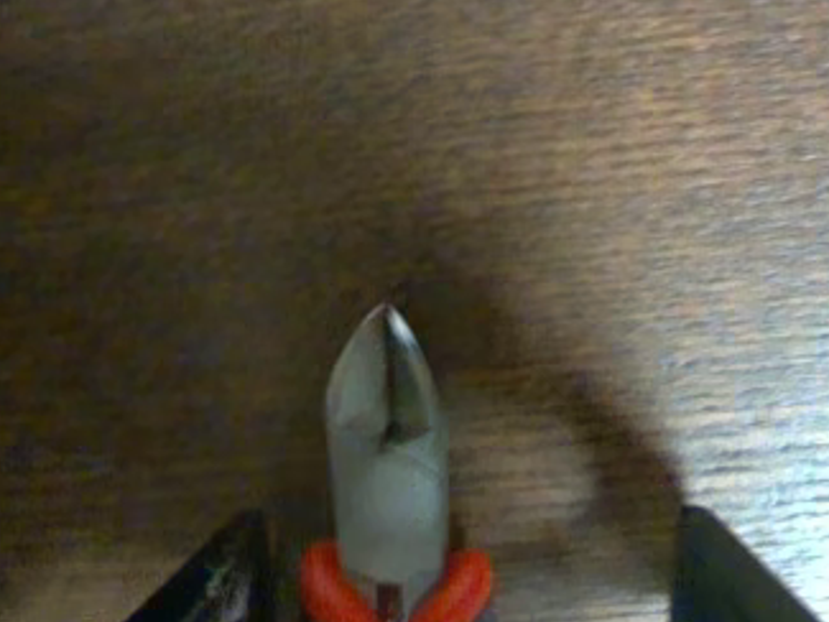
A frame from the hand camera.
Measure how far the pliers at (396,592) is from the gripper's fingertips.
Answer:
0.4 inches
